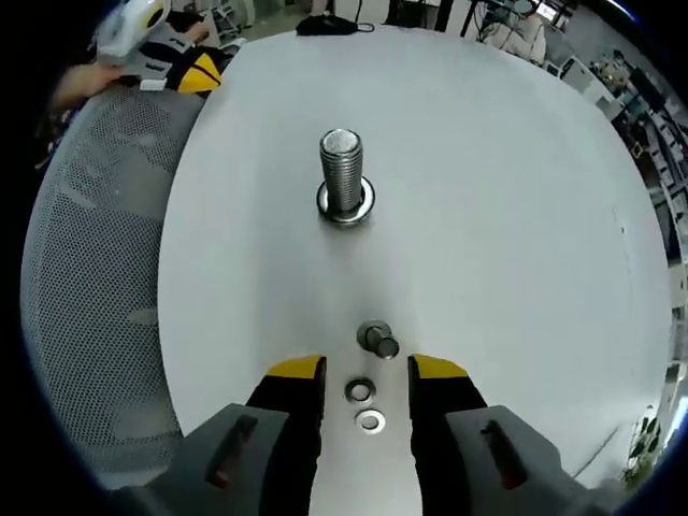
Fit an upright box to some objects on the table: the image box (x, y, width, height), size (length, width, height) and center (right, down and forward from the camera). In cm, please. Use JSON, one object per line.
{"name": "silver metal bolt", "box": [317, 129, 58, 97], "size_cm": [3.4, 2.5, 6.7], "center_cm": [0.0, -3.8, 11.9]}

